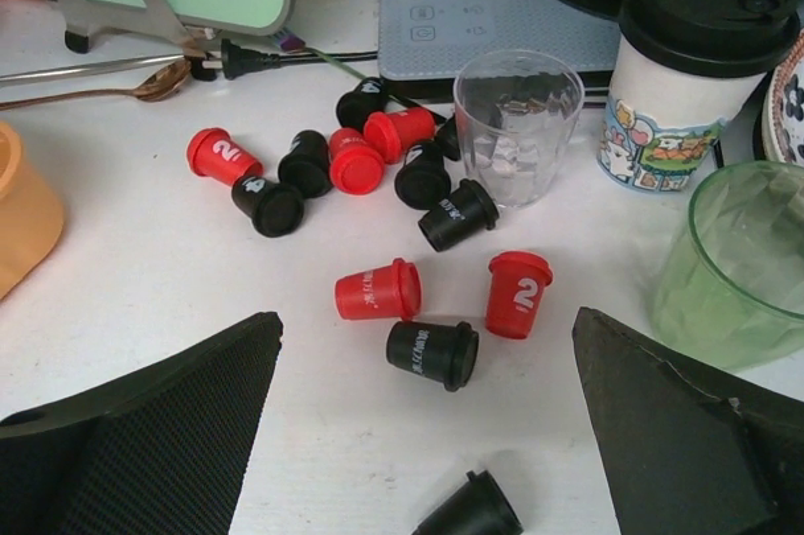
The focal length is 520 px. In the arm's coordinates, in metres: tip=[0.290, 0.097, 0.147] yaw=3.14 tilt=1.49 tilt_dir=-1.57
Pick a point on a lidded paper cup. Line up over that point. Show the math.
Lidded paper cup: pixel (681, 75)
Where the gripper would land: (436, 455)
Error right in the picture ≈ 0.135 m
Error up in the picture ≈ 0.160 m
Picture right, in the arm's axes = (cos(yaw), sin(yaw)) = (cos(3.14), sin(3.14)) = (-1.000, 0.002)
Picture up, in the arm's axes = (-sin(yaw), cos(yaw)) = (-0.002, -1.000)
Move = error right * picture right + error up * picture up = 0.135 * (-1.000, 0.002) + 0.160 * (-0.002, -1.000) = (-0.135, -0.160) m
Goal = tip + move = (0.290, 0.097) + (-0.135, -0.160) = (0.155, -0.063) m
Length of the move = sqrt((-0.135)^2 + (-0.160)^2) = 0.209 m
Lined up before the move (within 0.02 m)? 0.209 >= 0.02, so no
